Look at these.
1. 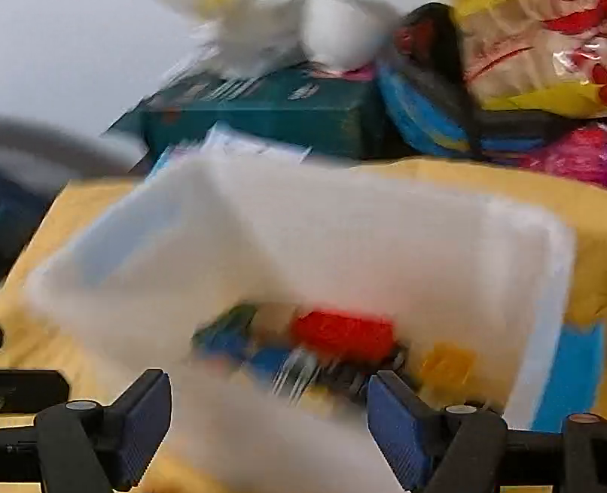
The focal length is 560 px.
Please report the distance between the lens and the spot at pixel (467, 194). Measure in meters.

0.318

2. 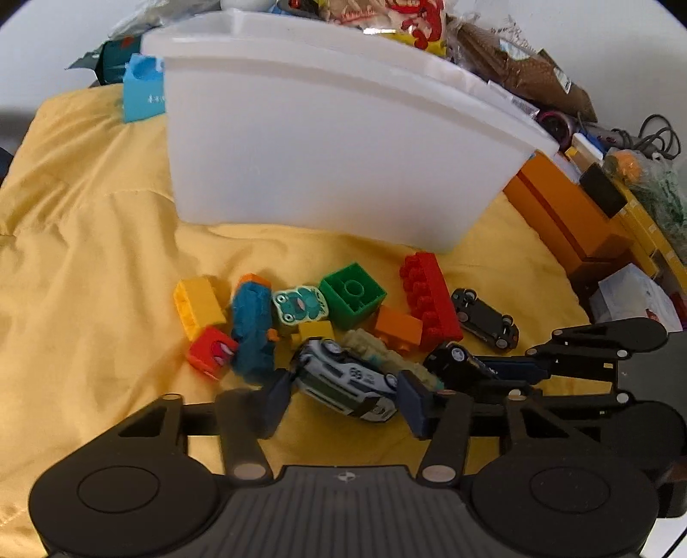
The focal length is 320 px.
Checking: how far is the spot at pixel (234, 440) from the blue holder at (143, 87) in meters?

0.361

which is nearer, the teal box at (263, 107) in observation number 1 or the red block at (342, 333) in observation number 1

red block

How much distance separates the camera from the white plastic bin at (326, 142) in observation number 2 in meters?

0.167

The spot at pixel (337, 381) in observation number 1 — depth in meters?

0.368

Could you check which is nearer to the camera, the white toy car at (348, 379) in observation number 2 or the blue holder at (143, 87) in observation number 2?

white toy car

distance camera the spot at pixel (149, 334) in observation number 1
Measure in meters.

0.379

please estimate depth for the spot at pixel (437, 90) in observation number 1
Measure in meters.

0.503

